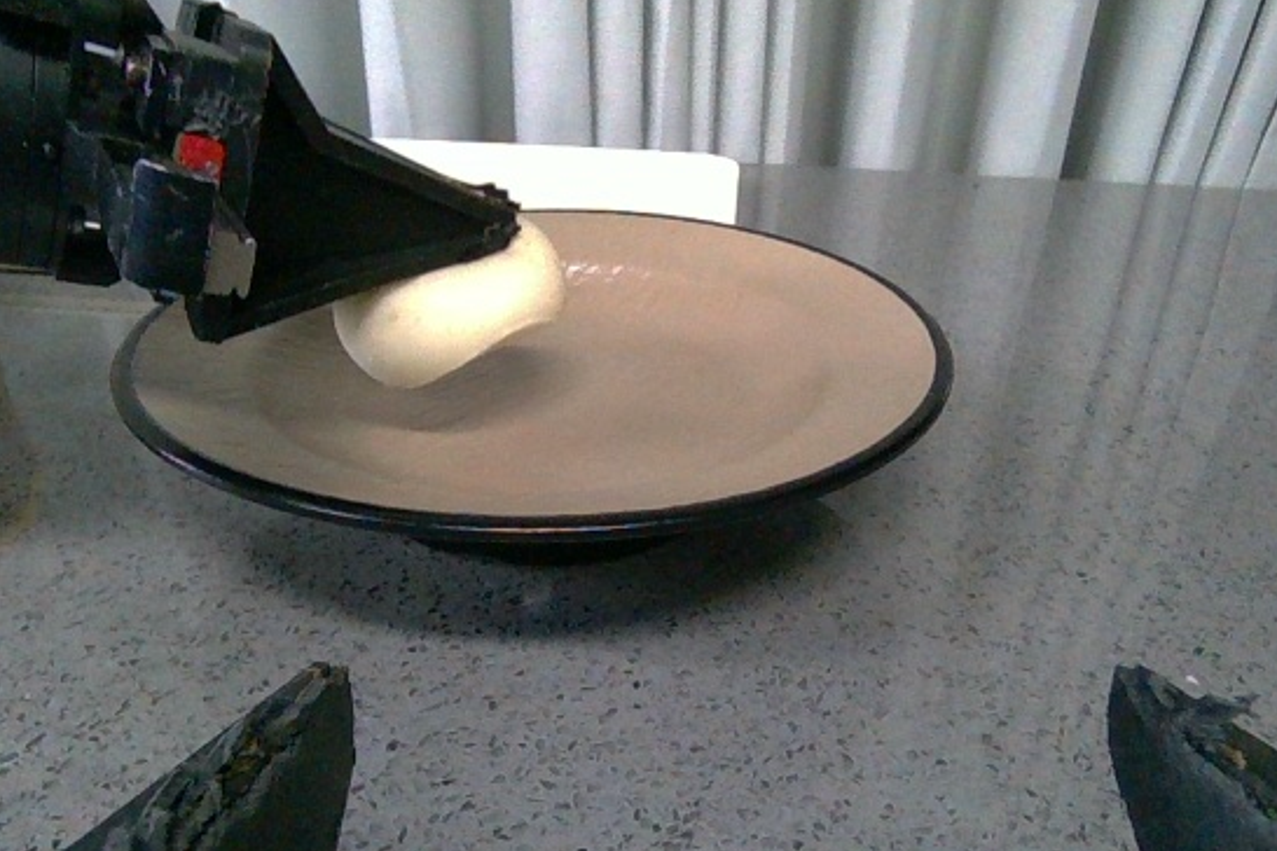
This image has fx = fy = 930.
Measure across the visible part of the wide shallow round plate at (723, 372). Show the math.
Real size ~ 20.3 cm
Opposite edges: (116, 396), (948, 361)
Size in pixels = sqrt((948 - 116)**2 + (396 - 361)**2) = 833 px
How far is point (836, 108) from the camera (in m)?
0.683
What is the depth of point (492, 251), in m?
0.242
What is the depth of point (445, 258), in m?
0.235
